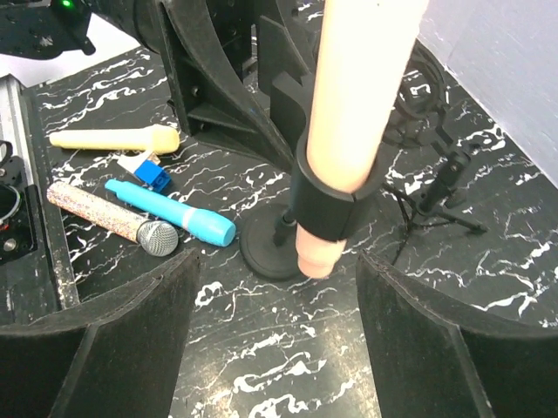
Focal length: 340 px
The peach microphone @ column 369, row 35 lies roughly 4 in from the fingertips.
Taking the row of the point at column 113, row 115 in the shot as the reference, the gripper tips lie below it.
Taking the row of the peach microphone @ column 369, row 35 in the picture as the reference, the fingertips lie below it.
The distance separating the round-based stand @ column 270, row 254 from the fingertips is 13 in.
